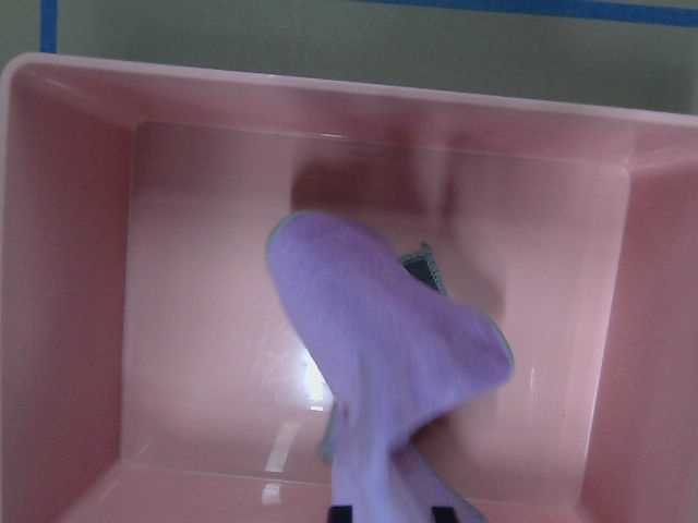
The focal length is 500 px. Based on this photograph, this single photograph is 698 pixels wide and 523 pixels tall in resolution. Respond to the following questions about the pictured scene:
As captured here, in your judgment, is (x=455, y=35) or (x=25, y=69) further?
(x=455, y=35)

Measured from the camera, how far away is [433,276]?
31.0cm

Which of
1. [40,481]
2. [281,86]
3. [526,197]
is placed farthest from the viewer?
[526,197]

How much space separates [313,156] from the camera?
0.305 metres

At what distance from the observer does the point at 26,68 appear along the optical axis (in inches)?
8.04

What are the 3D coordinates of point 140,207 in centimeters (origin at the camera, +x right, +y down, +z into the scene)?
(-12.8, -3.2, 30.8)

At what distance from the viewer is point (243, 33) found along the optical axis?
300 mm

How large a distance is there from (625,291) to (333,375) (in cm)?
18.6

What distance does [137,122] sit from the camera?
0.299 metres

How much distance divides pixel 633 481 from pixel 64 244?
1.070 ft

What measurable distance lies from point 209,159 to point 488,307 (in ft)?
0.634

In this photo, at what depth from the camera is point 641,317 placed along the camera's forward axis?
0.930ft

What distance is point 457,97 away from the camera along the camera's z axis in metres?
0.198

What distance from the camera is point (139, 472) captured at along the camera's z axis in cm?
32.4

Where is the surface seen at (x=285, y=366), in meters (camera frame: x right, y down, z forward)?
(-0.042, 0.068, 0.322)

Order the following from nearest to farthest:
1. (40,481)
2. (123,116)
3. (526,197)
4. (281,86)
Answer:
(281,86) < (40,481) < (123,116) < (526,197)

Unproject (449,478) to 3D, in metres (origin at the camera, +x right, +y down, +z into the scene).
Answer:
(0.064, 0.142, 0.327)

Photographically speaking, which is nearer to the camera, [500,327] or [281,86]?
[281,86]

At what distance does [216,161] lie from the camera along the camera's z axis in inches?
12.04

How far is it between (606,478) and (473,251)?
157 mm

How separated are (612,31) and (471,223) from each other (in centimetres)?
13.8

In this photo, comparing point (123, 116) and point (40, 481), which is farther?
point (123, 116)

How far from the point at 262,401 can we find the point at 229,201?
12.9cm
